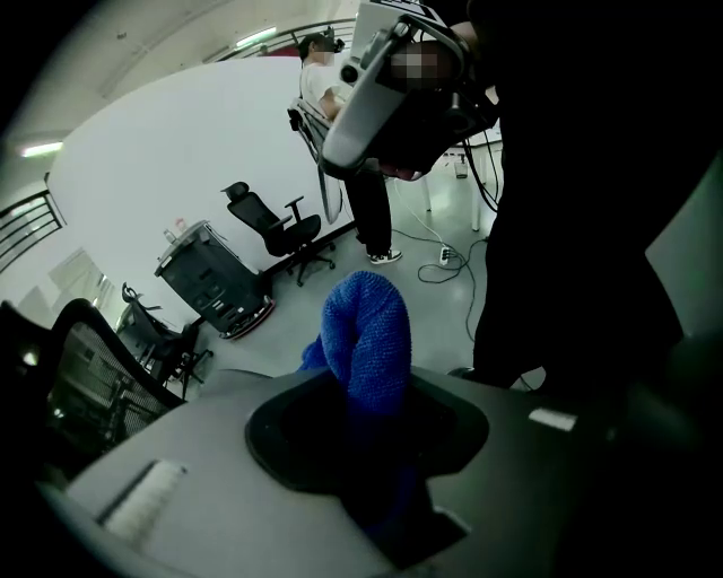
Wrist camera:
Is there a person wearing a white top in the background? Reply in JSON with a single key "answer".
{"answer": "yes"}

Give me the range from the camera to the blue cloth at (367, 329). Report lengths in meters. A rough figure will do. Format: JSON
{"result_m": 0.1}

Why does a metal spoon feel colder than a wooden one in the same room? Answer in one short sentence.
Metal conducts heat away from your hand faster than wood does.

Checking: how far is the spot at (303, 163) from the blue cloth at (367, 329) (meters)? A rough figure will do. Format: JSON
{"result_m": 2.1}

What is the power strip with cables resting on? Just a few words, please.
On the floor

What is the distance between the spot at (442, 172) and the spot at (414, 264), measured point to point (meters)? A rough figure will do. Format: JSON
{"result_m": 2.5}

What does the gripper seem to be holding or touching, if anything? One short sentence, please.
It seems to be touching or holding a folded piece of blue, textured fabric.

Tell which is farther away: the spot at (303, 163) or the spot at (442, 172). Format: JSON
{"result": "spot at (442, 172)"}

